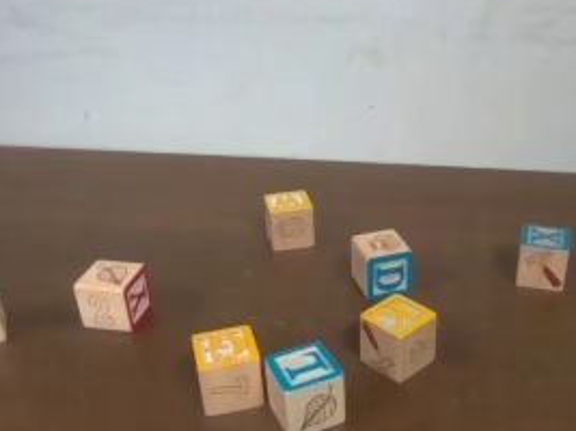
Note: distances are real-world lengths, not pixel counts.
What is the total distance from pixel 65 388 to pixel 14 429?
0.111 ft

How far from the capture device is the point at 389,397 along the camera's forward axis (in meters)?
0.356

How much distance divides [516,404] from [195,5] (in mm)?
423

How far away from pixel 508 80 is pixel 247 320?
12.11 inches

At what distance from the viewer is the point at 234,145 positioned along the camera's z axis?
2.150ft

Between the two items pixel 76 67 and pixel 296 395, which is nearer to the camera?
pixel 296 395

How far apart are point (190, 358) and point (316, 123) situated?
0.292 metres

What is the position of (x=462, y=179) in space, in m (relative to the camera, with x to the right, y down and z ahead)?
(0.150, -0.030, 0.588)

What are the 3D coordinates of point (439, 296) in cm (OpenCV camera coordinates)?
(9.6, 5.1, 43.5)

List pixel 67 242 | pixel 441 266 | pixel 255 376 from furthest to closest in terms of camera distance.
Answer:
pixel 67 242, pixel 441 266, pixel 255 376

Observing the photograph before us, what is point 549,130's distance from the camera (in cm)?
58.2

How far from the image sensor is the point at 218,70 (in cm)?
62.6

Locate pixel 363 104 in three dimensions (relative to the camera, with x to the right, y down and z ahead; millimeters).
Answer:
(67, -96, 609)

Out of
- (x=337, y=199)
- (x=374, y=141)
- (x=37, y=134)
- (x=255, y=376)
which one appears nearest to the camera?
(x=255, y=376)

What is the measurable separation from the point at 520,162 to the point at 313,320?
0.925 ft

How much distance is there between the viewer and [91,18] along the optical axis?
63.1cm

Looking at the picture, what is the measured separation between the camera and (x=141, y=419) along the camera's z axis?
35.7 centimetres

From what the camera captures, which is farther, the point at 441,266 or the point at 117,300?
the point at 441,266

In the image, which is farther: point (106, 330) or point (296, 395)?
point (106, 330)

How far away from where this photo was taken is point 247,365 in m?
0.346

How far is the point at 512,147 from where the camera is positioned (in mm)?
596

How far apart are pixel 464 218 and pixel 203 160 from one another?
25.1 cm

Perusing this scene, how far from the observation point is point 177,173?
24.85 inches
